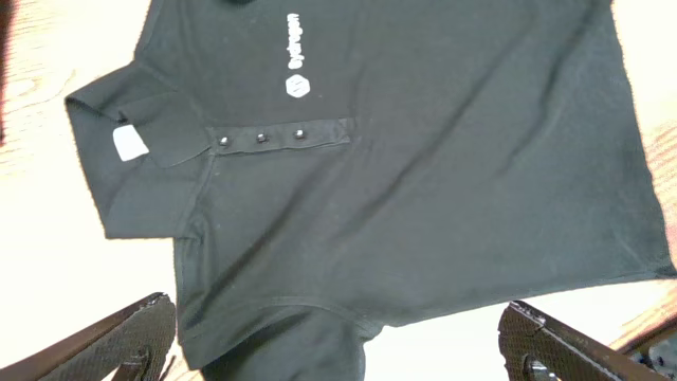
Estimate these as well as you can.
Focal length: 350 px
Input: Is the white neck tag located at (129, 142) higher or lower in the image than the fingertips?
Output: Higher.
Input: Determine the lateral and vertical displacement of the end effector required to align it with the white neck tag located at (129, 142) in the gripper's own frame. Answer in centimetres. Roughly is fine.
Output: Left: 20cm and down: 3cm.
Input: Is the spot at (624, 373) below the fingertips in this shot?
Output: Yes.
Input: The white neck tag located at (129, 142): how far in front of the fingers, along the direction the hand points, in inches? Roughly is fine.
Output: Approximately 10in.
